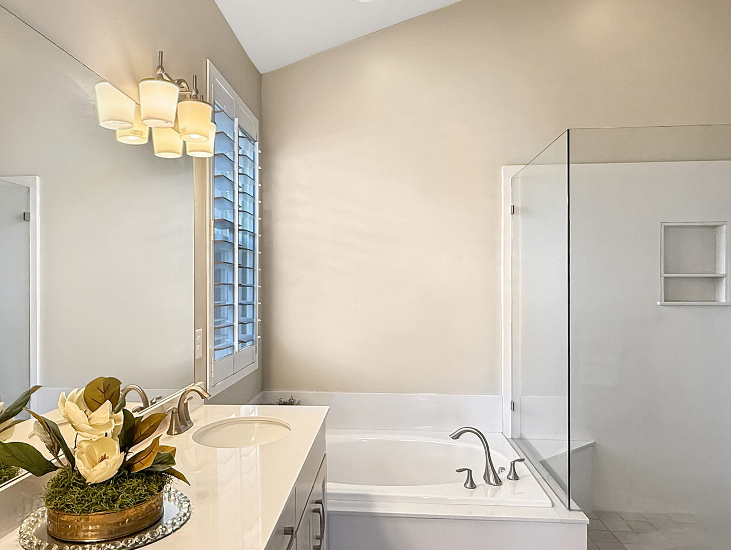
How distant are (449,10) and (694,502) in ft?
8.52

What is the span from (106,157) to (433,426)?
218cm

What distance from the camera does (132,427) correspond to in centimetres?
101

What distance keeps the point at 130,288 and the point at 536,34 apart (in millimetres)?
2532

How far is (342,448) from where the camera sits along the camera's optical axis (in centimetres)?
285

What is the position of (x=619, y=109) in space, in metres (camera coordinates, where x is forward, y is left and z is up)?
(3.02, -1.32, 0.86)

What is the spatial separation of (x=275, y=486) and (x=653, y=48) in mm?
2970

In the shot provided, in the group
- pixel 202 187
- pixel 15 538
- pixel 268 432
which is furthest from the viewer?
pixel 202 187

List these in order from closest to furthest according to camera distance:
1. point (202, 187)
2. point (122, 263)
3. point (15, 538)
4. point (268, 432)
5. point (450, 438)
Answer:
point (15, 538) → point (122, 263) → point (268, 432) → point (202, 187) → point (450, 438)

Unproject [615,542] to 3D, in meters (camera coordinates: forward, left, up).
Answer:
(2.18, -0.96, -1.03)

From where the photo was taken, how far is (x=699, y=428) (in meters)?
2.24

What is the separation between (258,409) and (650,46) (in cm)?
271

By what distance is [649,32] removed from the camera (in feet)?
9.93

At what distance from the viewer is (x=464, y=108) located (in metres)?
3.05

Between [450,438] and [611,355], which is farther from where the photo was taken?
[450,438]

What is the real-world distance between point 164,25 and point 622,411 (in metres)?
2.18

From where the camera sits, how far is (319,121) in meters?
3.10

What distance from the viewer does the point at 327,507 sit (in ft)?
6.99

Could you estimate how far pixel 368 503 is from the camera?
2.16 m

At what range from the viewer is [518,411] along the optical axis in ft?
9.49

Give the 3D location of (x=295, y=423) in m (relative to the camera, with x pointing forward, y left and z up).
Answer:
(1.79, 0.23, -0.48)

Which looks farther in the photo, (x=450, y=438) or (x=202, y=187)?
(x=450, y=438)
